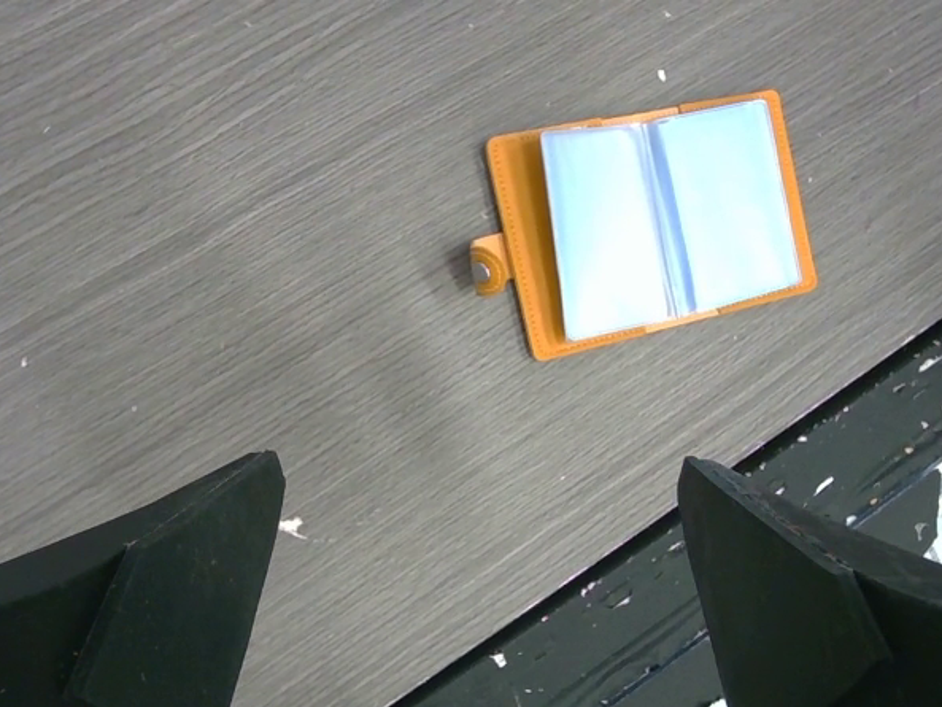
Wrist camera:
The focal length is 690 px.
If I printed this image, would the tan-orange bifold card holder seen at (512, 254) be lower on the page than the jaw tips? No.
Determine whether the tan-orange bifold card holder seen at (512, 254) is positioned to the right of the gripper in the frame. Yes.
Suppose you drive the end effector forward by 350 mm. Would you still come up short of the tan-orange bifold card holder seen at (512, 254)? No.
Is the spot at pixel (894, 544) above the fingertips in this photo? No.
